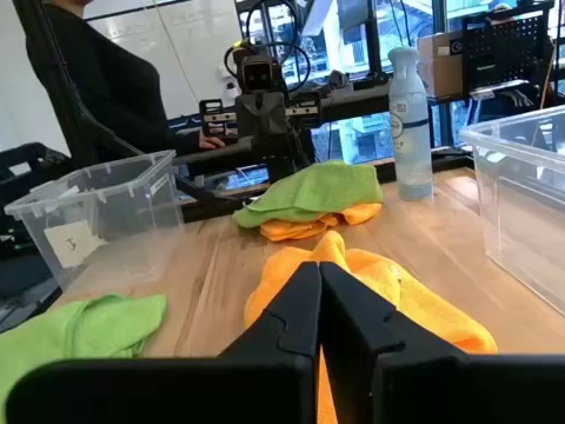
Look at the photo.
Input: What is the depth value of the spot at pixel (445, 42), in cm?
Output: Approx. 222.7 centimetres
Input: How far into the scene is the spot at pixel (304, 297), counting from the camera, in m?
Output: Approx. 0.080 metres
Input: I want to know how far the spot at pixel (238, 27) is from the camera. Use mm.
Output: Approx. 3122 millimetres
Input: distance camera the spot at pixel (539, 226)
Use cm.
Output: Approx. 32.6 centimetres
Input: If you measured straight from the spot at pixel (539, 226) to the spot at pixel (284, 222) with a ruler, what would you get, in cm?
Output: Approx. 35.8 centimetres
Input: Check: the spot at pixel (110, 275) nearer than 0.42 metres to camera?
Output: No
